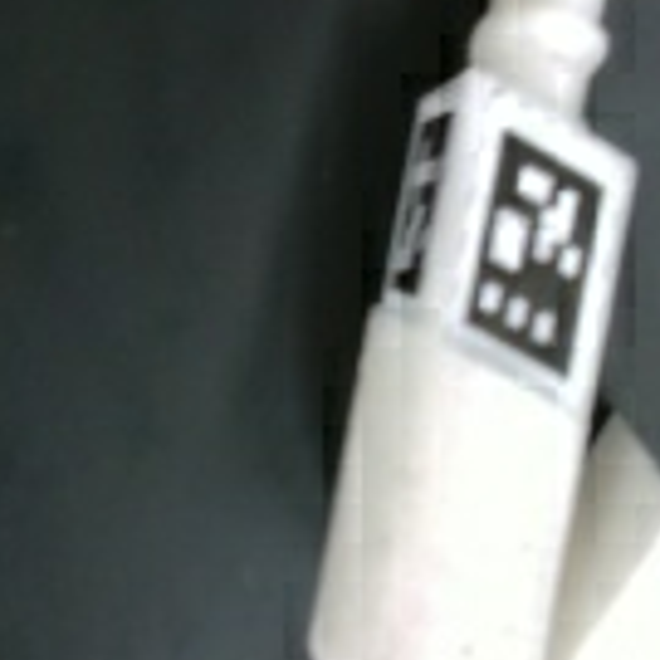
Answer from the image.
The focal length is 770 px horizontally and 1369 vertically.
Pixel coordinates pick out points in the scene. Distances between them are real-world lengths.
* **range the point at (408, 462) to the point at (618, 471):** 0.06 meters
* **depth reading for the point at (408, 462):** 0.14 meters
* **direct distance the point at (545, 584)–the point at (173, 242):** 0.08 meters
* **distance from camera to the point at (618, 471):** 0.17 meters
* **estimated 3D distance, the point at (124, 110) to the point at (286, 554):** 0.07 meters
